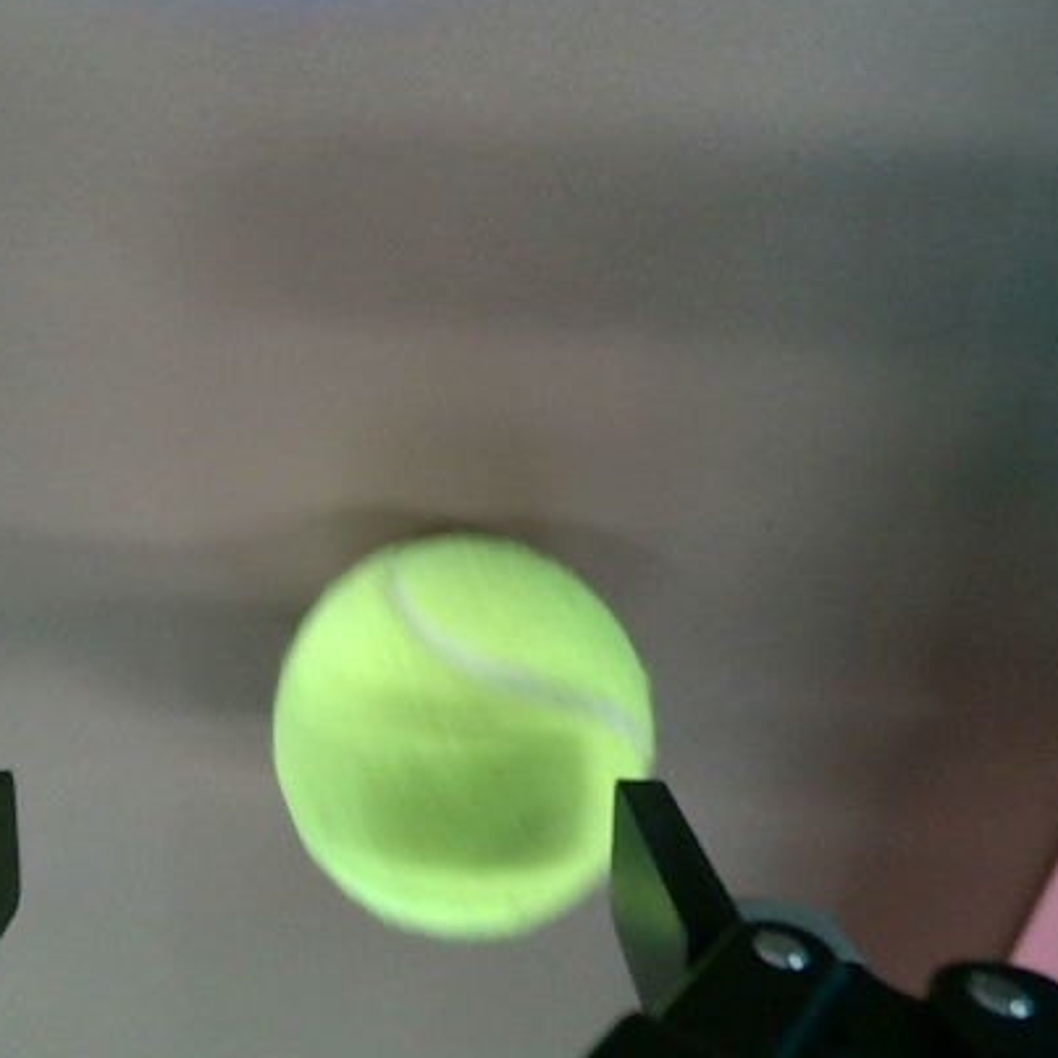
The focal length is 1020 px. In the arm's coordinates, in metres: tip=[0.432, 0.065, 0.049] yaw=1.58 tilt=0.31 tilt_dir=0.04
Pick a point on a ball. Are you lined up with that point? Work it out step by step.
Ball: at (463, 736)
Where the gripper would land: (324, 771)
Offset right in the picture ≈ 0.023 m
Offset up in the picture ≈ 0.008 m
Picture right, in the arm's axes = (cos(yaw), sin(yaw)) = (cos(1.58), sin(1.58)) = (-0.009, 1.000)
Picture up, in the arm's axes = (-sin(yaw), cos(yaw)) = (-1.000, -0.009)
Move = offset right * picture right + offset up * picture up = 0.023 * (-0.009, 1.000) + 0.008 * (-1.000, -0.009) = (-0.008, 0.023) m
Goal = tip + move = (0.432, 0.065) + (-0.008, 0.023) = (0.424, 0.088) m
Distance to move = sqrt((-0.008)^2 + 0.023^2) = 0.024 m
Lined up (within 0.02 m)? 0.024 >= 0.02, so no
